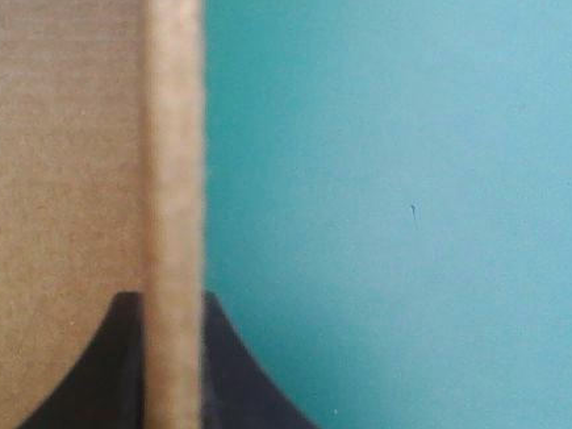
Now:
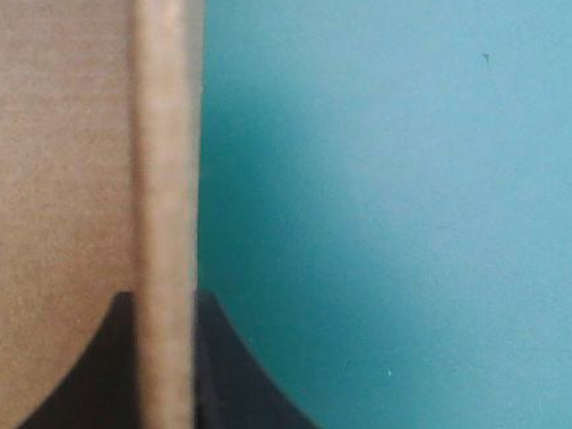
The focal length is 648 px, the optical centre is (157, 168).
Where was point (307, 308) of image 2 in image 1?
[283, 356]
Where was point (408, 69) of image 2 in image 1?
[361, 207]
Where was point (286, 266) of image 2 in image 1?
[271, 327]
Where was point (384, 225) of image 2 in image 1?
[339, 305]
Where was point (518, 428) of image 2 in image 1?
out of view
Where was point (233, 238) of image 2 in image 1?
[238, 305]
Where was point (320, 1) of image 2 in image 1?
[309, 160]
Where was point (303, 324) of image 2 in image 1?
[279, 367]
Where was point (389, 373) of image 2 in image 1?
[334, 405]
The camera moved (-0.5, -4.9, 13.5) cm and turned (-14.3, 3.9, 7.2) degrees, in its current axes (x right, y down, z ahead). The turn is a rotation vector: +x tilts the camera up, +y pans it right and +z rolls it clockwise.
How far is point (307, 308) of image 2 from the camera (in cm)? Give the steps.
Same point in image 1: (283, 356)
Lens distortion: small
Without the rotation = (283, 356) rotated by (14.3, -3.9, -7.2) degrees = (245, 175)
Shift in y = 175 - 308 = -133 px
Pixels from centre = 175 - 168 = 7 px
Depth = (focal length × move down - pixels from centre × move ahead) / shift = (648 × (-4.9) - 7 × 13.5) / (-133) = (-3175.2 - 94.5) / (-133) = -3269.7 / (-133) = 24.6 cm
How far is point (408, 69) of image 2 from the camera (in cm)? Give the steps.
Same point in image 1: (361, 207)
Lens distortion: small
Without the rotation = (361, 207) rotated by (14.3, -3.9, -7.2) degrees = (310, 21)
Shift in x = 310 - 408 = -98 px
Pixels from centre = 310 - 157 = 153 px
Depth = (focal length × move right - pixels from centre × move ahead) / shift = (648 × (-0.5) - 153 × 13.5) / (-98) = (-324 - 2065.5) / (-98) = -2389.5 / (-98) = 24.4 cm
